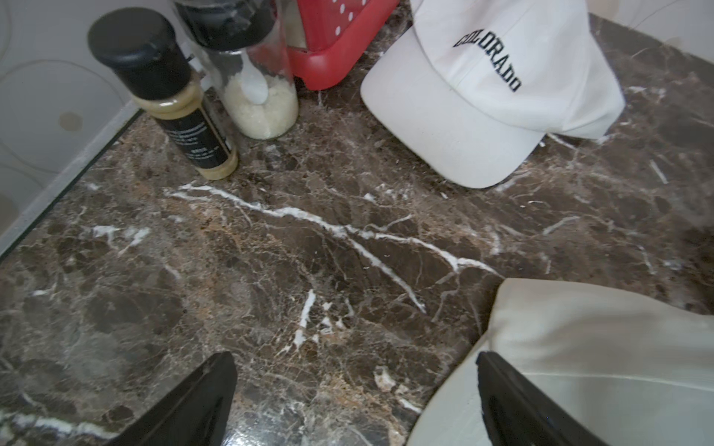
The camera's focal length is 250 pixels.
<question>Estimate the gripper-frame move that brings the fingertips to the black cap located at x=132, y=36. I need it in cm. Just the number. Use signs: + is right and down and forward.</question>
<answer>(-11.4, -11.0, 9.2)</answer>
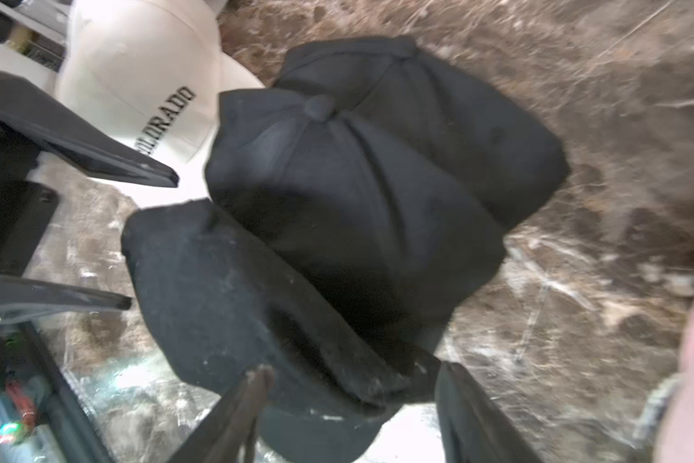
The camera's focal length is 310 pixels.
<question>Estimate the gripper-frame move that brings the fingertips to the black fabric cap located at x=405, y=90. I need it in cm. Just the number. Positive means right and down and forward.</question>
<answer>(2.7, -6.5, 11.5)</answer>
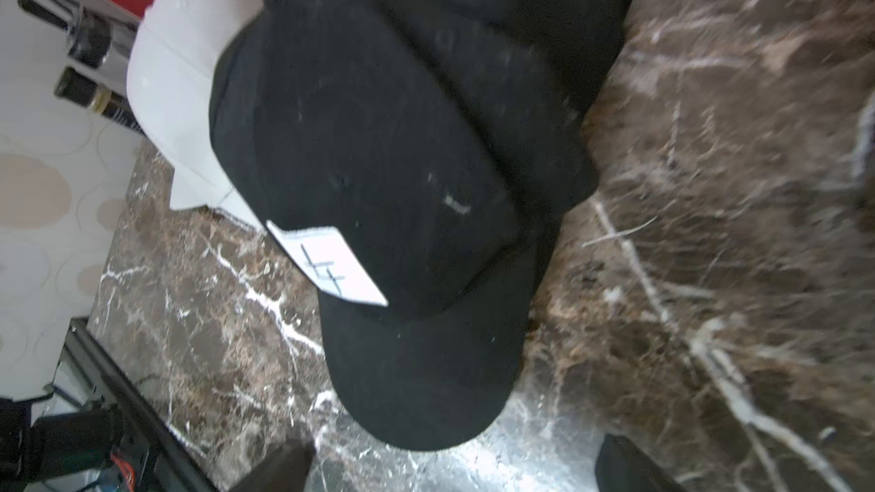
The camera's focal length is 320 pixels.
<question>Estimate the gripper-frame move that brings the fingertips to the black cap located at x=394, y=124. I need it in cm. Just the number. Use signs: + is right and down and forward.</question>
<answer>(-2.2, -8.0, 5.7)</answer>
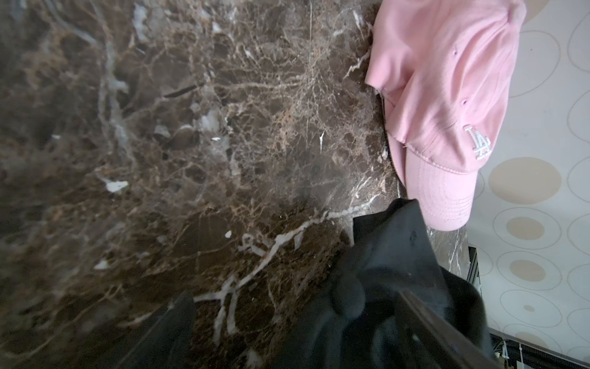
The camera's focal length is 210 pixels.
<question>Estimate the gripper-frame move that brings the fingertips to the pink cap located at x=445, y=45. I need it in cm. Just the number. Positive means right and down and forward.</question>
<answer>(13.3, -10.8, 14.8)</answer>
